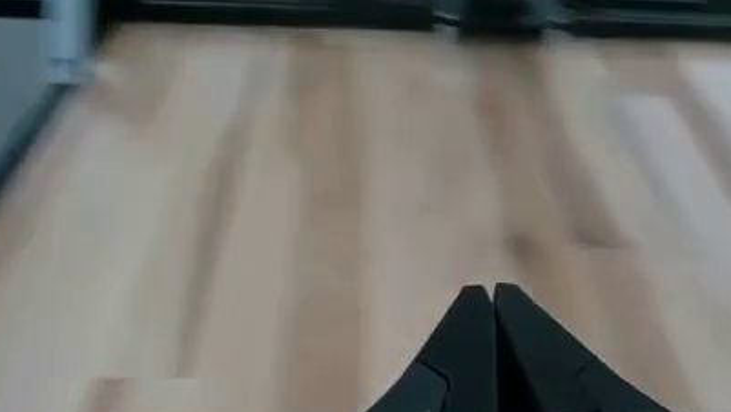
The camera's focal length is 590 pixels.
Quick one: depth of the surface at column 611, row 62?
[A] 10.5 cm
[B] 18.3 cm
[C] 31.8 cm
[D] 55.3 cm
=> [D] 55.3 cm
i need the depth for the surface at column 451, row 35
[A] 58.1 cm
[B] 283.4 cm
[C] 167.1 cm
[D] 98.6 cm
=> [A] 58.1 cm
Looking at this photo, is the surface at column 422, row 274 or the surface at column 256, row 46 farther from where the picture was taken?
[A] the surface at column 256, row 46
[B] the surface at column 422, row 274
=> [A] the surface at column 256, row 46
So how much further back is the surface at column 117, row 92 than the surface at column 214, row 400, then?
[A] 51.6 cm
[B] 32.4 cm
[C] 20.3 cm
=> [C] 20.3 cm
How far away from the viewer does the surface at column 17, row 79 sit?
[A] 37.2 cm
[B] 73.9 cm
[C] 26.4 cm
[D] 52.4 cm
=> [D] 52.4 cm
